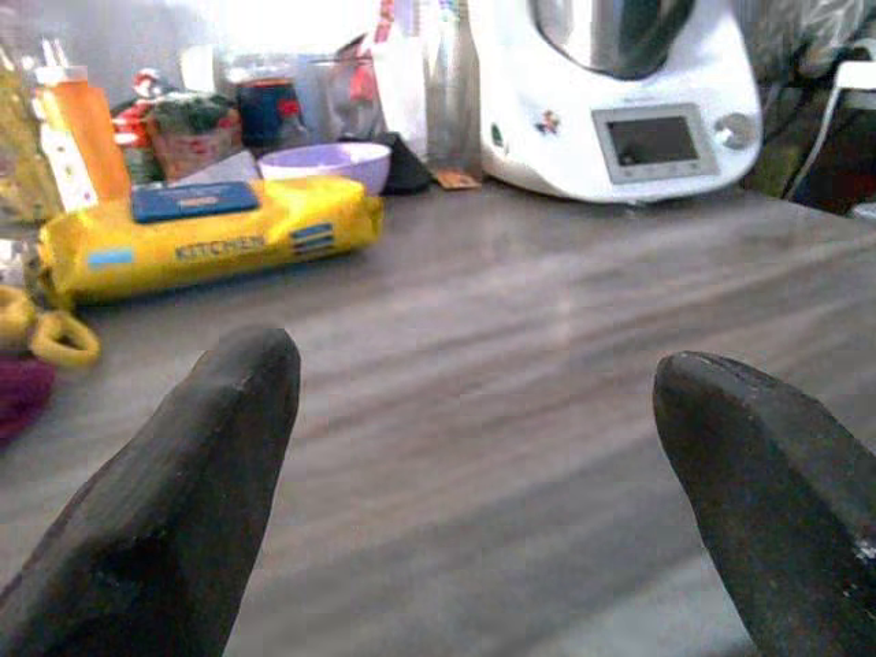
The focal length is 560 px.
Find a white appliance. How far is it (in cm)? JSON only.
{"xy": [576, 130], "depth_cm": 55.0}
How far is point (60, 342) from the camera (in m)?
0.340
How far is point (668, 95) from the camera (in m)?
0.578
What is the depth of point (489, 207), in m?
0.598
